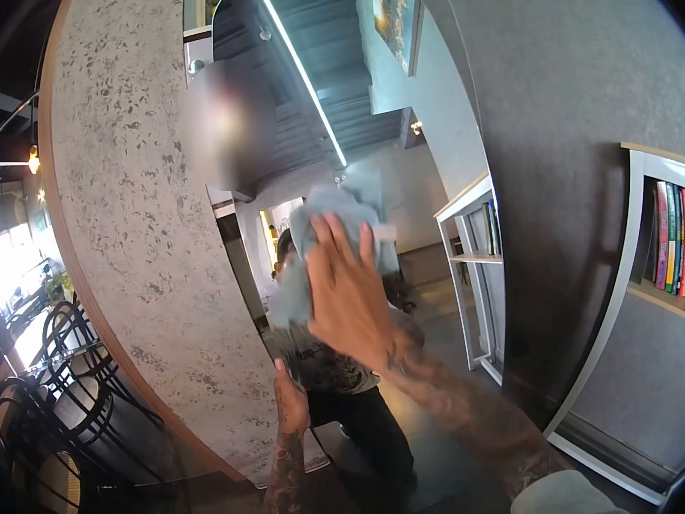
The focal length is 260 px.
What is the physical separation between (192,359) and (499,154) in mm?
976

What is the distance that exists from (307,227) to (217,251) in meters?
0.221

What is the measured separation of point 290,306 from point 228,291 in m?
0.257

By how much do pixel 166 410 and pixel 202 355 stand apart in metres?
0.215

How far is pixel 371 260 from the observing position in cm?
32.9

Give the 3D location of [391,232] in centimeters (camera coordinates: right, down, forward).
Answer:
(6.4, -3.2, 34.1)

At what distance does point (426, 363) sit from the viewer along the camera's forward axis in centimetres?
26.8

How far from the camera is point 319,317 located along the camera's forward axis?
28.9 cm

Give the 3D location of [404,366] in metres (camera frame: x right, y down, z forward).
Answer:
(0.069, 0.122, 0.270)

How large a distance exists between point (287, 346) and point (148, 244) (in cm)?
51.8

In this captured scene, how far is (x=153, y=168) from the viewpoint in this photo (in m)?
0.354

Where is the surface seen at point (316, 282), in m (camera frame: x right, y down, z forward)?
(-0.029, 0.028, 0.292)

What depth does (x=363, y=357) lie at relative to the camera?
28.0 cm

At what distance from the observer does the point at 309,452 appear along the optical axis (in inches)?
16.12

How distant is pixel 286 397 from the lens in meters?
0.357

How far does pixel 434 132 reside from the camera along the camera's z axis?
1.449m

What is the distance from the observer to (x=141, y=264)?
382 mm
